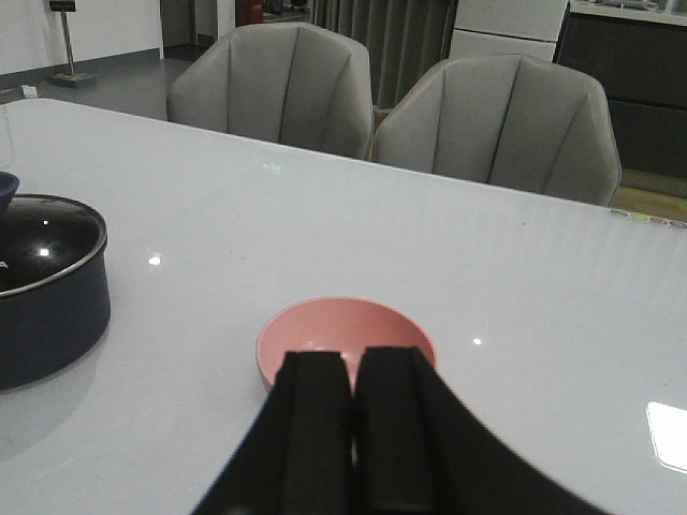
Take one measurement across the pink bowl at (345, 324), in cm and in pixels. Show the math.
Real span ~ 13.4 cm
Edges: (257, 342), (429, 340)
Span in pixels = sqrt((429 - 257)**2 + (342 - 340)**2) = 172 px
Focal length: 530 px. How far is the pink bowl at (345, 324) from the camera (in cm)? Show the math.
Depth = focal length * real span / span in pixels = 530 * 13.4 / 172 = 41.3 cm
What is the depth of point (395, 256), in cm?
64.1
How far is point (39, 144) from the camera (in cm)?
87.1
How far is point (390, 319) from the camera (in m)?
0.441
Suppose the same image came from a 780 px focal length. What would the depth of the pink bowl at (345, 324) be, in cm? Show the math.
Depth = focal length * real span / span in pixels = 780 * 13.4 / 172 = 60.8 cm
